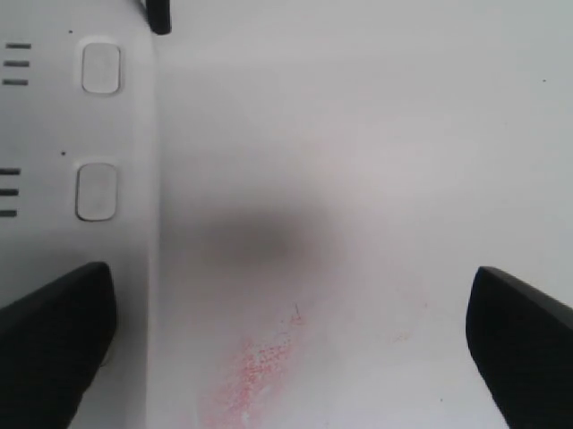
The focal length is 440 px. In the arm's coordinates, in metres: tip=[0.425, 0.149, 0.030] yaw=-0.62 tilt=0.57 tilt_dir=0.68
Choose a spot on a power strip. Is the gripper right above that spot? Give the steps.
Power strip: pixel (54, 124)
Going straight down, the gripper lands at: (266, 308)
Offset right in the picture ≈ -0.072 m
Offset up in the picture ≈ 0.058 m
Picture right, in the arm's axes = (cos(yaw), sin(yaw)) = (cos(-0.62), sin(-0.62)) = (0.814, -0.581)
Picture up, in the arm's axes = (-sin(yaw), cos(yaw)) = (0.581, 0.814)
Move = offset right · picture right + offset up · picture up = -0.072 · (0.814, -0.581) + 0.058 · (0.581, 0.814) = (-0.025, 0.089) m
Target = tip + move = (0.425, 0.149) + (-0.025, 0.089) = (0.400, 0.238) m
Distance to move = √((-0.025)² + 0.089²) = 0.092 m
Lined up (within 0.02 m)? 0.092 ≥ 0.02, so no
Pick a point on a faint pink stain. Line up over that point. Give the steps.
Faint pink stain: pixel (260, 366)
Going straight down, the gripper lands at: (266, 308)
Offset right in the picture ≈ -0.002 m
Offset up in the picture ≈ -0.021 m
Picture right, in the arm's axes = (cos(yaw), sin(yaw)) = (cos(-0.62), sin(-0.62)) = (0.814, -0.581)
Picture up, in the arm's axes = (-sin(yaw), cos(yaw)) = (0.581, 0.814)
Move = offset right · picture right + offset up · picture up = -0.002 · (0.814, -0.581) + (-0.021) · (0.581, 0.814) = (-0.014, -0.016) m
Target = tip + move = (0.425, 0.149) + (-0.014, -0.016) = (0.411, 0.133) m
Distance to move = √((-0.014)² + (-0.016)²) = 0.021 m
Lined up before moving (within 0.02 m)? 0.021 ≥ 0.02, so no
